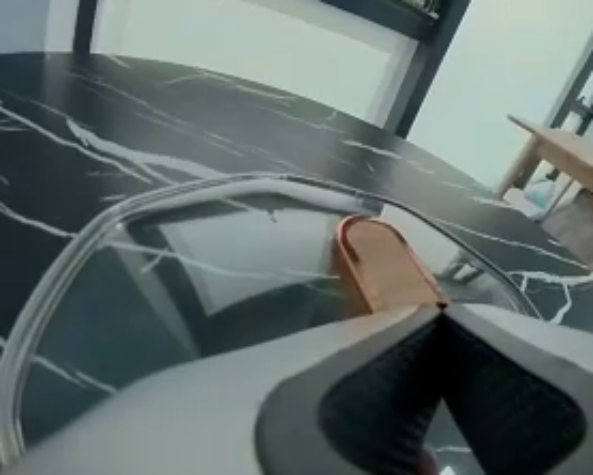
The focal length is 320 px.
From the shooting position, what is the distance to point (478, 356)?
82 millimetres

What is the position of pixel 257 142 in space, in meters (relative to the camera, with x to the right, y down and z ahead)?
(-0.041, -0.092, 0.328)

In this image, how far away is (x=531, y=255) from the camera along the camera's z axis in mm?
292

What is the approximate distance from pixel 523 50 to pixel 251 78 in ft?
4.283

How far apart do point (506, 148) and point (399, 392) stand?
7.019 feet

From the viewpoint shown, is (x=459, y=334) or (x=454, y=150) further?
(x=454, y=150)

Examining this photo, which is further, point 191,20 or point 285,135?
point 191,20

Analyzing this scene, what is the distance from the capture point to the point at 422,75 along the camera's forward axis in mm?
883

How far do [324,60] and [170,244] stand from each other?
0.812 m

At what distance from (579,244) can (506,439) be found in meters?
2.628

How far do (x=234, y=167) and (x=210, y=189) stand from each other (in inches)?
1.50

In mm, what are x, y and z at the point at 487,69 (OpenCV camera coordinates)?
(796, -730, 1105)

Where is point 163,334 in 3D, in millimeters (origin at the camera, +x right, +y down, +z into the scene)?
(-64, 47, 166)

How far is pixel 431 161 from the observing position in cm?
41.3

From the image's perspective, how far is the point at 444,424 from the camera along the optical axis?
0.522 ft

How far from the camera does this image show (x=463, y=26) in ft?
2.918

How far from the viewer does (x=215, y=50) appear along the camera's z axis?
0.725 meters

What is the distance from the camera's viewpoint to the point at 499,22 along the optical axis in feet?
3.035

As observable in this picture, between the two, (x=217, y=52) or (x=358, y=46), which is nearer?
(x=217, y=52)

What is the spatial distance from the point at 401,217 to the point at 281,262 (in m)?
0.125

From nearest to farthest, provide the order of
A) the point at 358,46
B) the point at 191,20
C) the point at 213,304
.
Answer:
the point at 213,304 < the point at 191,20 < the point at 358,46

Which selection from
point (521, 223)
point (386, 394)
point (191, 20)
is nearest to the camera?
point (386, 394)

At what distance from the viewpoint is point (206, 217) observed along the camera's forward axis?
234 mm
